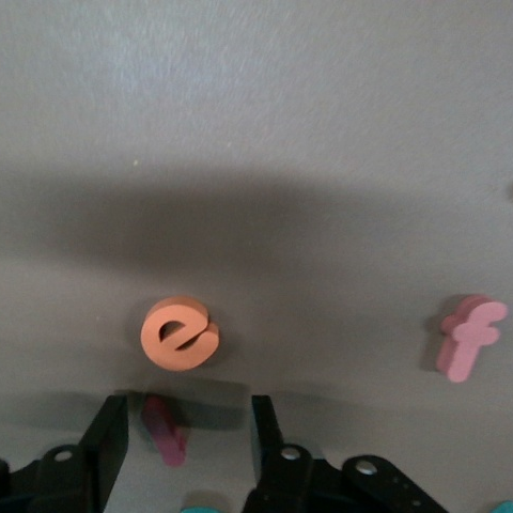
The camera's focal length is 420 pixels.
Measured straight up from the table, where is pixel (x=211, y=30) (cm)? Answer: 0.0cm.
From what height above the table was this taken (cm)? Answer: 13.7cm.
